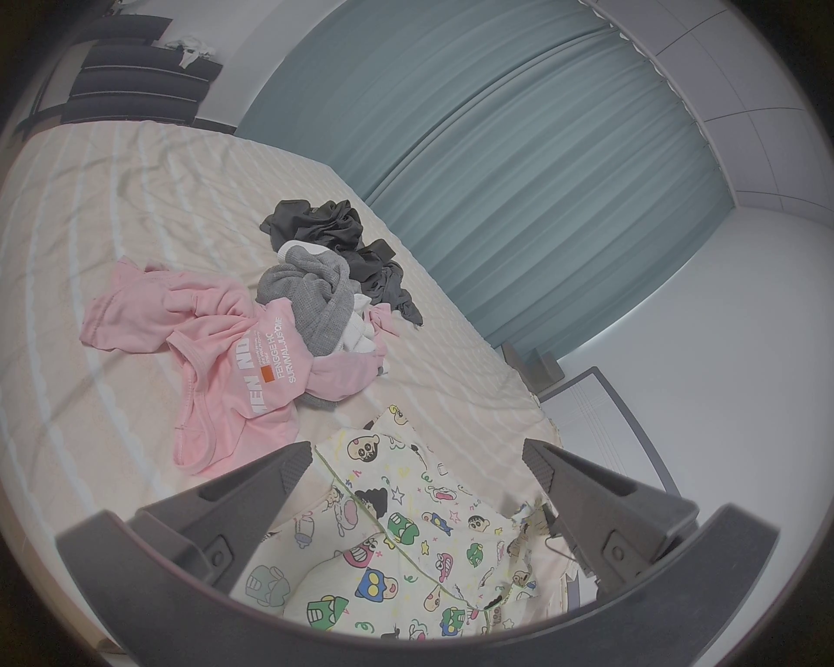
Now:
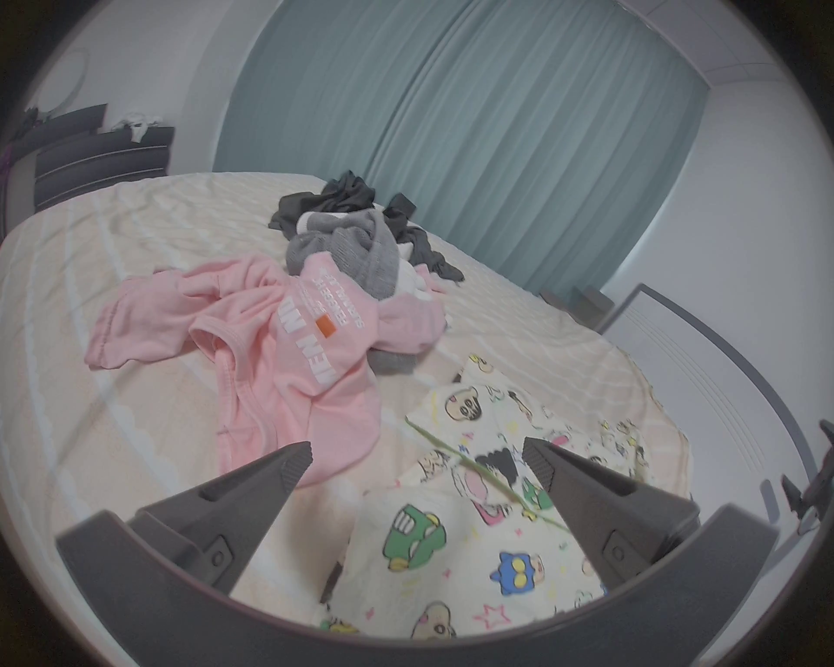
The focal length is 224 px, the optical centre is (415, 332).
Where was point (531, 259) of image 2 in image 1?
[502, 312]
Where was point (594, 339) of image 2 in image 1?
[528, 409]
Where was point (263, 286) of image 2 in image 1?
[231, 315]
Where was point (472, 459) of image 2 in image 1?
[352, 492]
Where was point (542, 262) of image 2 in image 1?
[512, 318]
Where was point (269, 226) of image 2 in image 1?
[260, 227]
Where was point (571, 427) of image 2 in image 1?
[463, 487]
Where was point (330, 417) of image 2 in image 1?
[256, 435]
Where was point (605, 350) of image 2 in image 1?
[534, 421]
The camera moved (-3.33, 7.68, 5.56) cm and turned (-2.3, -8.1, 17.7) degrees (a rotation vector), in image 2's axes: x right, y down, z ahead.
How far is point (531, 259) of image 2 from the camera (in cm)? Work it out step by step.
Same point in image 1: (502, 312)
Lens distortion: too large to triangulate
Depth by eye: about 130.5 cm
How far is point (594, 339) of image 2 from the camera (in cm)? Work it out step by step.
Same point in image 1: (528, 409)
Lens distortion: too large to triangulate
Depth by eye: about 66.5 cm
